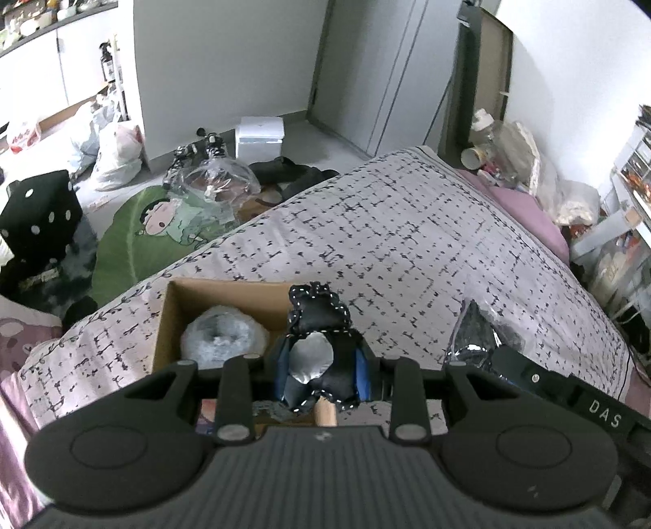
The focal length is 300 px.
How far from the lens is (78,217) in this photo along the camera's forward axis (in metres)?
0.895

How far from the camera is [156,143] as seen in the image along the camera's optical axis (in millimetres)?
1069

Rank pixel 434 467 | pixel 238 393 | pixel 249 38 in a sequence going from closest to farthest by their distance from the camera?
1. pixel 434 467
2. pixel 238 393
3. pixel 249 38

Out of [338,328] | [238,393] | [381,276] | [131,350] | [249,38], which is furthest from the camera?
[249,38]

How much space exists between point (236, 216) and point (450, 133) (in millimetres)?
756

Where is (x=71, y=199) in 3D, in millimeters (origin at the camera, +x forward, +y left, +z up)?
(824, 945, 276)

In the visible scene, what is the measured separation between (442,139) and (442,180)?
204 millimetres

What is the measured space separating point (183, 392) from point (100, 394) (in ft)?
1.016

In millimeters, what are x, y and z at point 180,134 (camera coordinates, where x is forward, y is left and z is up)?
(1126, 624, 607)

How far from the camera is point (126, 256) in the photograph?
886 mm

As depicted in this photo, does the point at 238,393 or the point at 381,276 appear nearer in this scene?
the point at 238,393

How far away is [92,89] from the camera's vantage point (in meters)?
1.363

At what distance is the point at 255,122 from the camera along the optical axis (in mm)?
1239

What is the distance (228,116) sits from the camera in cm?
123.9

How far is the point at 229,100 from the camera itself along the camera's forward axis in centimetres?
117.5

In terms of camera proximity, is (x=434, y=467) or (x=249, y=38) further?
(x=249, y=38)

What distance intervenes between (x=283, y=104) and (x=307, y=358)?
158.8 cm

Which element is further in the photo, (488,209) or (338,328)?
(488,209)

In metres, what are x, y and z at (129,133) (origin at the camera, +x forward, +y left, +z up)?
(0.959, 0.790, 0.567)

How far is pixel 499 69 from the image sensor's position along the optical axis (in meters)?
0.724

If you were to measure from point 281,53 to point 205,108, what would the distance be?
450 mm

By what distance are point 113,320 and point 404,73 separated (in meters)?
1.317

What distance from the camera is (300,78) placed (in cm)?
134.8
